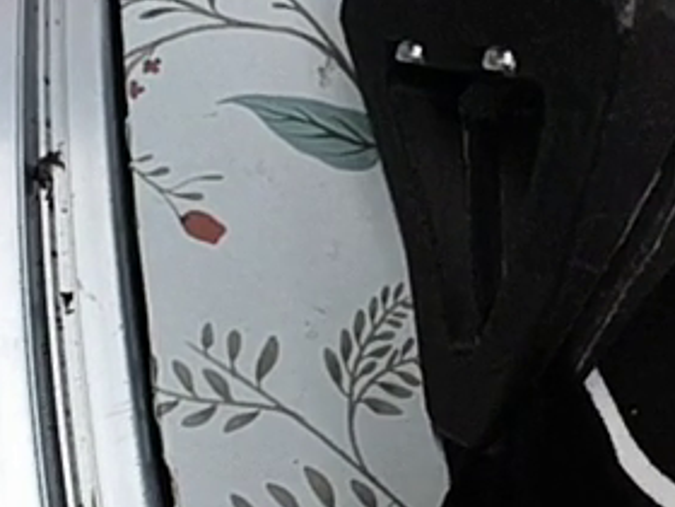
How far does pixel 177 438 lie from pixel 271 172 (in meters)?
0.06

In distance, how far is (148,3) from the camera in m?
0.17

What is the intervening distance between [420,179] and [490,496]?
0.05 metres

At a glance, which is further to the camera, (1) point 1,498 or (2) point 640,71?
(1) point 1,498

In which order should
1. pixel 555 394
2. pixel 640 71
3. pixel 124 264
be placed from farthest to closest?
pixel 124 264, pixel 555 394, pixel 640 71

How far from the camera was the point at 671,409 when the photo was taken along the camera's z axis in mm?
152

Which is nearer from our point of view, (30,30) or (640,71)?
(640,71)

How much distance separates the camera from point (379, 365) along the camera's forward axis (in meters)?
0.15

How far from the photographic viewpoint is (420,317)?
0.457 feet

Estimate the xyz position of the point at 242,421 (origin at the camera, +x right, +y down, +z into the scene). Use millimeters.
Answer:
(-17, 30, 143)

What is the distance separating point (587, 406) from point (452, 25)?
2.54 inches

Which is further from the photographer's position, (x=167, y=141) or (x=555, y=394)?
(x=167, y=141)

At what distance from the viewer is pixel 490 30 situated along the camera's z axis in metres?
0.11

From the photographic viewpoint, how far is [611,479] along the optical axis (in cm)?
12.6

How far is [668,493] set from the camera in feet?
0.46

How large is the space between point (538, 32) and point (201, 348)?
0.267 ft

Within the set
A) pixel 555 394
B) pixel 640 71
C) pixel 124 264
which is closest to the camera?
pixel 640 71

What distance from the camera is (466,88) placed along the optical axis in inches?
5.53

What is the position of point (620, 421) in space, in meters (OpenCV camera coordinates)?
(0.054, 0.032, 0.148)

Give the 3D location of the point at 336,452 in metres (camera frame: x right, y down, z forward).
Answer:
(0.000, 0.035, 0.143)

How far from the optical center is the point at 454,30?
0.12 meters

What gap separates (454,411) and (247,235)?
5.2 cm

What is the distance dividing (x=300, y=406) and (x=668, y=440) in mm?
72
